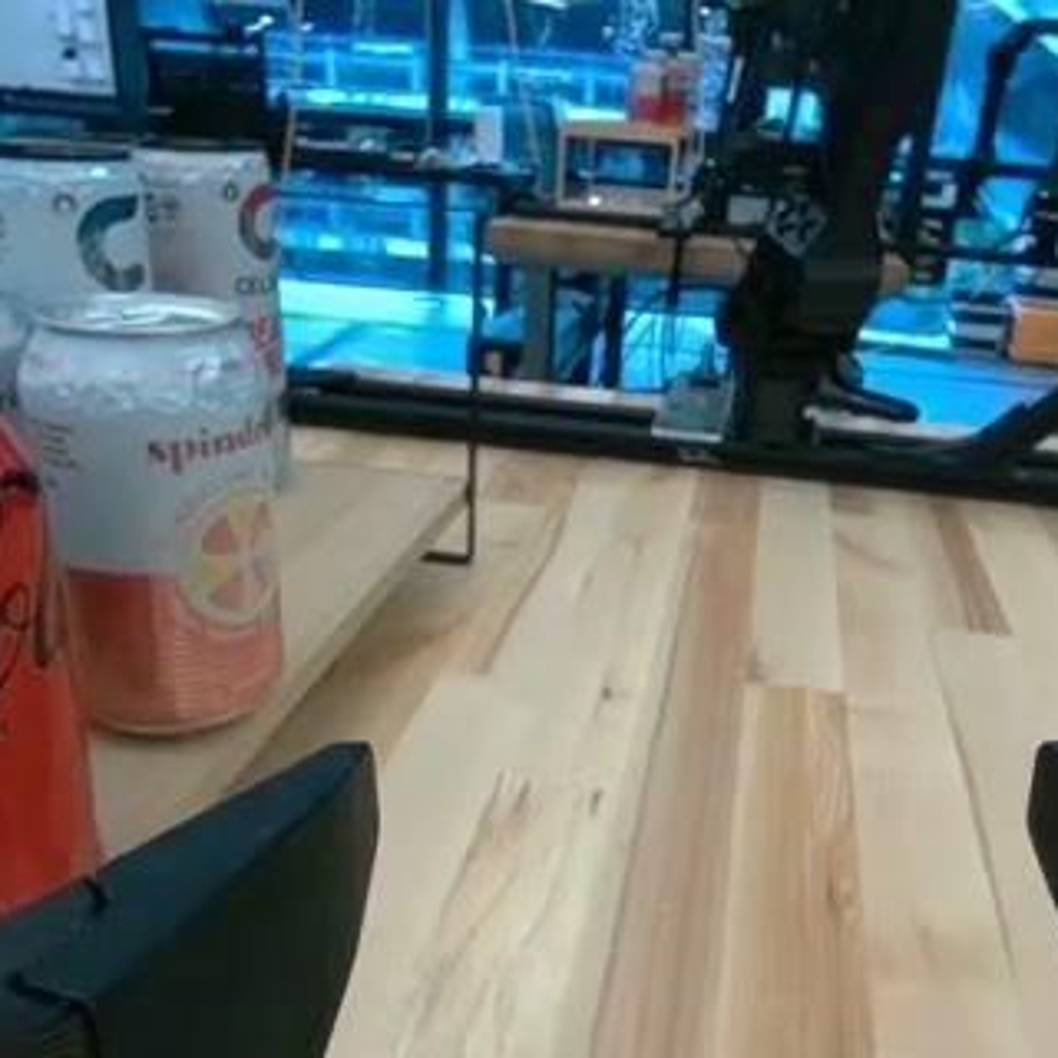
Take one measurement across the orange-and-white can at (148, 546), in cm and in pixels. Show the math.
True size ~ 12.6 cm
Edges: (142, 294), (153, 730)
Size in the image = sqrt((153 - 142)**2 + (730 - 294)**2) = 436 px
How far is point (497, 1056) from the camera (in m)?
0.28
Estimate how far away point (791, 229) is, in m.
0.66
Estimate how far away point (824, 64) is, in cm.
61.2
